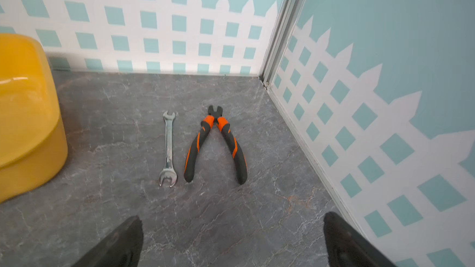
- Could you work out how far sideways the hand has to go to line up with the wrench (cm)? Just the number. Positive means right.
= -9.9
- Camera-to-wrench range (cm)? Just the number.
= 28.4
